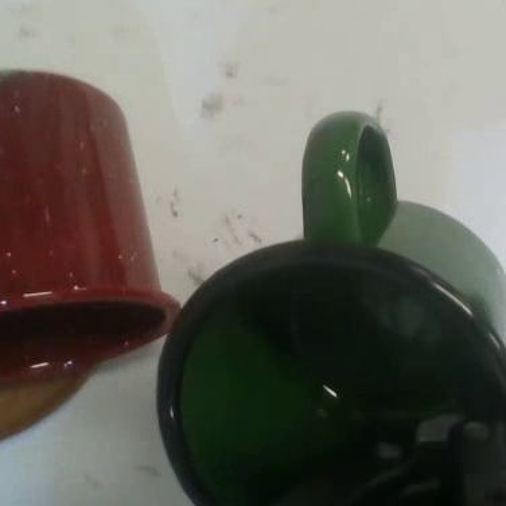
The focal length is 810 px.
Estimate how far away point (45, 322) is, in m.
0.33
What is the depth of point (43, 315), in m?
0.34
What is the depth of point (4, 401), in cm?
36.0
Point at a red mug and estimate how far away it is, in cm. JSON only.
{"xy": [26, 203], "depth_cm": 26.5}
